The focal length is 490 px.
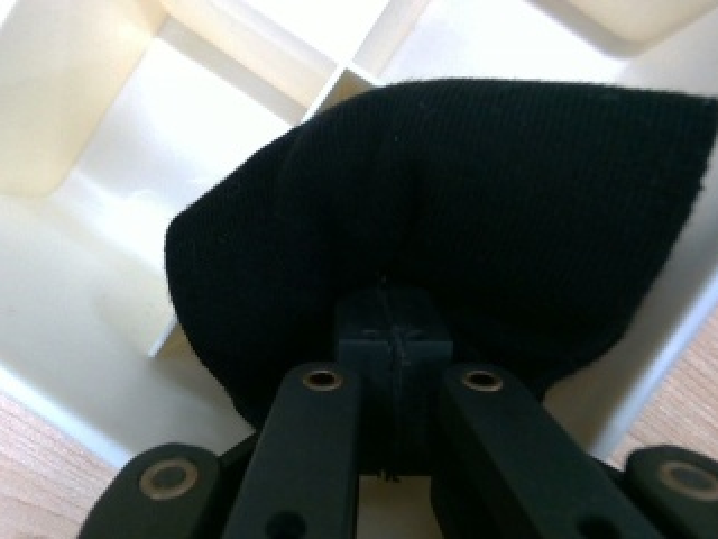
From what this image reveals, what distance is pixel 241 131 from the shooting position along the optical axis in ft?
0.437

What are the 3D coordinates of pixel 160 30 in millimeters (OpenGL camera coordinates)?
(-55, 66, -130)

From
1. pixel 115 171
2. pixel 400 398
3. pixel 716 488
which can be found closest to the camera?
pixel 716 488

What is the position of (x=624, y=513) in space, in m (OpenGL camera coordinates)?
(0.026, -0.024, -0.050)

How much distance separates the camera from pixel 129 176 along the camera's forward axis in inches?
5.18

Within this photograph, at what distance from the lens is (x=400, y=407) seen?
0.264 feet

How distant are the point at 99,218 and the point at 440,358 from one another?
4.10 inches

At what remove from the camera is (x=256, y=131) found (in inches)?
5.25

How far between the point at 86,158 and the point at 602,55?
0.145 m

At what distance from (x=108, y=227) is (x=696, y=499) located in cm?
13.6

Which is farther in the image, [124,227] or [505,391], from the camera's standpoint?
[124,227]

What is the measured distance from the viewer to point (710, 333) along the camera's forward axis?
145mm

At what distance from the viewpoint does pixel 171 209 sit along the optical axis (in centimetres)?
13.3

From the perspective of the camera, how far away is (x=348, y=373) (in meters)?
0.074

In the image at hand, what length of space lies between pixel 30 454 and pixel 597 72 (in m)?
0.196

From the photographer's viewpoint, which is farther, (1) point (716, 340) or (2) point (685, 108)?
(1) point (716, 340)

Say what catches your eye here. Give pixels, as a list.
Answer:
- divided tray [23, 270]

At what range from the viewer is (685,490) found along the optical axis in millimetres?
56
